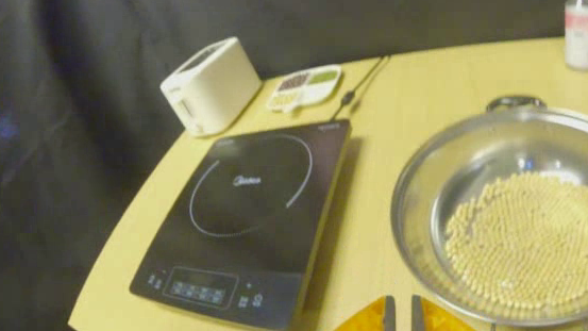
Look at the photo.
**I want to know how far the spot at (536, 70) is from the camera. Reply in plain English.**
The spot at (536, 70) lies at roughly 50.0 centimetres from the camera.

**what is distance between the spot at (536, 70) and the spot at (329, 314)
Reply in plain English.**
The distance separating the spot at (536, 70) and the spot at (329, 314) is roughly 59.4 centimetres.

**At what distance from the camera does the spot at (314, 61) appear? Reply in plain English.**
The spot at (314, 61) appears at a camera distance of 78.4 centimetres.

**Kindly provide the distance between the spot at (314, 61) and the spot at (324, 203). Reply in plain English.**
Going straight from the spot at (314, 61) to the spot at (324, 203) covers 51.2 centimetres.

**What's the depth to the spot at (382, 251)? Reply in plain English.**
The depth of the spot at (382, 251) is 36.9 centimetres.

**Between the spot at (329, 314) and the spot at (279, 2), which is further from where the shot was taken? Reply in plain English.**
Comparing how far the spot at (279, 2) and the spot at (329, 314) are from the camera, the farther is the spot at (279, 2).

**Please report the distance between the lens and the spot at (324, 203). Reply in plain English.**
In this image, the depth of the spot at (324, 203) is roughly 39.5 centimetres.

